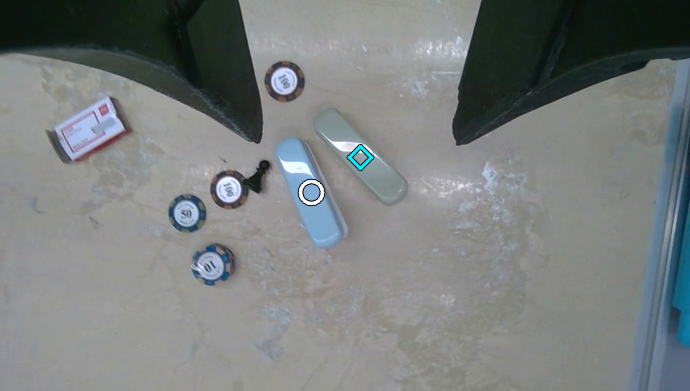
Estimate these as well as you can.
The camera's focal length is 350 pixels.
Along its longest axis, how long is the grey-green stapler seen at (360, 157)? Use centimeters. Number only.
10.3
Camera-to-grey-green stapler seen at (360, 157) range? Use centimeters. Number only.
29.6
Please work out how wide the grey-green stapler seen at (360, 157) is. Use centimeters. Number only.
2.5
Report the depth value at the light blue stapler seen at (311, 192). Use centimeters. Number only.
30.2
